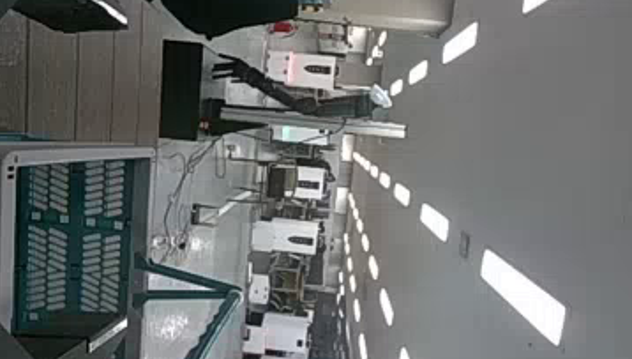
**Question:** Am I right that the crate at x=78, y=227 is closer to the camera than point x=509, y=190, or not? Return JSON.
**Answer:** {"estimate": true}

